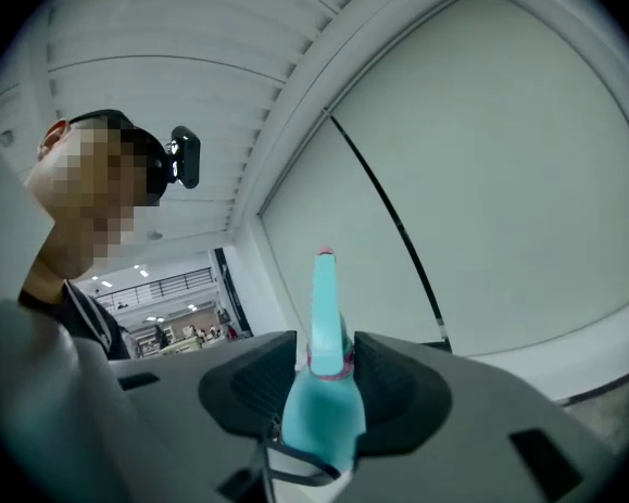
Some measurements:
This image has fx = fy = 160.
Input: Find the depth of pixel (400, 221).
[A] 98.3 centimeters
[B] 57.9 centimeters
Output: [A] 98.3 centimeters
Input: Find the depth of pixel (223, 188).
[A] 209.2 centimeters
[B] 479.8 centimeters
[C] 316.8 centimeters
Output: [A] 209.2 centimeters
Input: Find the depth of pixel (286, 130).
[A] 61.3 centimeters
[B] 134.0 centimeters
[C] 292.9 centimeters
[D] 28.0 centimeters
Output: [B] 134.0 centimeters
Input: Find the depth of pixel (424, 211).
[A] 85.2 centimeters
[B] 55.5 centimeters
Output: [A] 85.2 centimeters
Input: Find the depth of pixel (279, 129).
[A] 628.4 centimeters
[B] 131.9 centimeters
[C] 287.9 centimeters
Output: [B] 131.9 centimeters
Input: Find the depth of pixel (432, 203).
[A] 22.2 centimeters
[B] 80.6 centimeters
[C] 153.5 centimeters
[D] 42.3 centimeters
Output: [B] 80.6 centimeters
